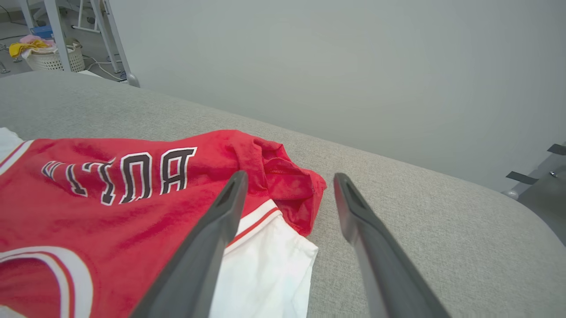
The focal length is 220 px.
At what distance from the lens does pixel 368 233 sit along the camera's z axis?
73 millimetres

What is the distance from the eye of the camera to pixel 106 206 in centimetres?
20.1

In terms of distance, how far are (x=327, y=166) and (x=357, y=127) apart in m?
0.294

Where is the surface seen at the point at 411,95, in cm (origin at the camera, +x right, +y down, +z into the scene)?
(28.3, -13.8, 47.0)

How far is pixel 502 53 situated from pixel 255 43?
19.43 inches

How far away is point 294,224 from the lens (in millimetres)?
215

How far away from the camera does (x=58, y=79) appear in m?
0.422

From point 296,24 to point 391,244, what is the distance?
50.7 cm

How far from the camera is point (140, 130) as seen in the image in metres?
0.312

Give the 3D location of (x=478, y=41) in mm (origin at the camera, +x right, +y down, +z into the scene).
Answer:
(355, -213, 374)

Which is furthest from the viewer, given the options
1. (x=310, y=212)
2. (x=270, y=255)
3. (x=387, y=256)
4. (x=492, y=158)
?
(x=492, y=158)

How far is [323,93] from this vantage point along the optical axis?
0.537m

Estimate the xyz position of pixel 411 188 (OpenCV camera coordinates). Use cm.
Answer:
(18.2, 4.3, 30.3)

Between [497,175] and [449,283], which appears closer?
[449,283]

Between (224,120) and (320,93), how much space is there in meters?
0.275

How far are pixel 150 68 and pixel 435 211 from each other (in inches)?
32.65

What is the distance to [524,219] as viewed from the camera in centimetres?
29.5

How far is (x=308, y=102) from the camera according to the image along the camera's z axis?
56.4cm

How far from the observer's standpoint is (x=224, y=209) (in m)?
0.084

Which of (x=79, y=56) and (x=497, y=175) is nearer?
(x=497, y=175)

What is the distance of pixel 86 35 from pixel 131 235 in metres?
2.515

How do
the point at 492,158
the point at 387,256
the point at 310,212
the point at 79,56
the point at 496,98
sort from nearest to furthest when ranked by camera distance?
the point at 387,256, the point at 310,212, the point at 496,98, the point at 492,158, the point at 79,56

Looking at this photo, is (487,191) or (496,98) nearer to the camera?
(487,191)
